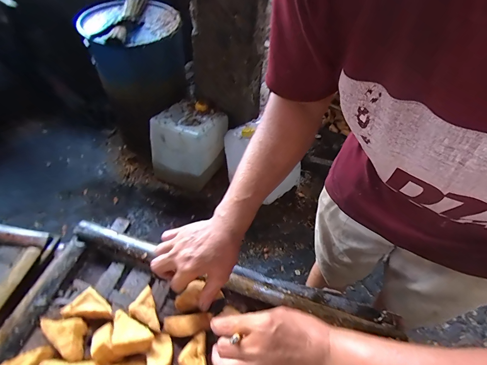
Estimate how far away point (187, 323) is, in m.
0.403
